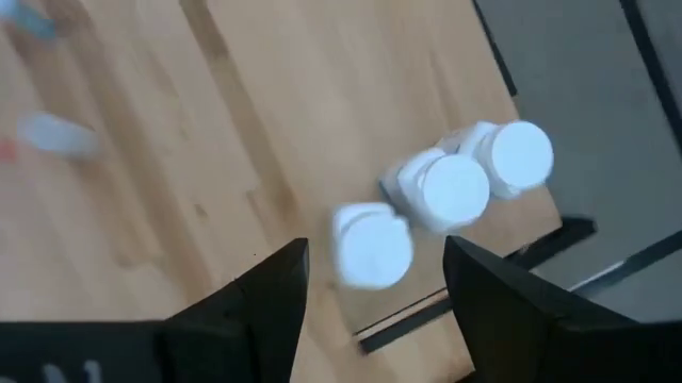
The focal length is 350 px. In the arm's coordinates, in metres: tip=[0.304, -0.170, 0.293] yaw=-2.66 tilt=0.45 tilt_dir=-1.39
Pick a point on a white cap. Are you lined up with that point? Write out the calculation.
White cap: pixel (453, 185)
Spot straight below the gripper: (344, 238)
Gap right in the image: about 0.057 m
Gap up in the image: about 0.028 m
Image right, in the arm's axes = (cos(yaw), sin(yaw)) = (cos(-2.66), sin(-2.66)) = (-0.886, -0.463)
Image up, in the arm's axes = (-sin(yaw), cos(yaw)) = (0.463, -0.886)
Move = gap right * image right + gap up * image up = 0.057 * (-0.886, -0.463) + 0.028 * (0.463, -0.886) = (-0.038, -0.051) m
Goal = tip + move = (0.304, -0.170) + (-0.038, -0.051) = (0.266, -0.221) m
Length of the move = sqrt((-0.038)^2 + (-0.051)^2) = 0.064 m
Lined up (within 0.02 m)? 0.064 >= 0.02, so no
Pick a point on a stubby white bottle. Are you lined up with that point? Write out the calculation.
Stubby white bottle: pixel (509, 147)
Spot straight below the gripper: (344, 238)
Gap right in the image: about 0.091 m
Gap up in the image: about 0.049 m
Image right, in the arm's axes = (cos(yaw), sin(yaw)) = (cos(-2.66), sin(-2.66)) = (-0.886, -0.463)
Image up, in the arm's axes = (-sin(yaw), cos(yaw)) = (0.463, -0.886)
Move = gap right * image right + gap up * image up = 0.091 * (-0.886, -0.463) + 0.049 * (0.463, -0.886) = (-0.058, -0.086) m
Goal = tip + move = (0.304, -0.170) + (-0.058, -0.086) = (0.246, -0.256) m
Length of the move = sqrt((-0.058)^2 + (-0.086)^2) = 0.104 m
Lined up (within 0.02 m)? 0.104 >= 0.02, so no
